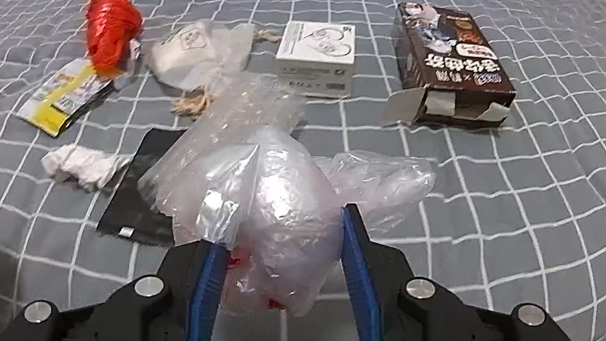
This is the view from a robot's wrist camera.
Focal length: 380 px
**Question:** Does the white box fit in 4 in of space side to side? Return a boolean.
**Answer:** True

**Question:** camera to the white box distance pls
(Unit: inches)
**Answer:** 13.1

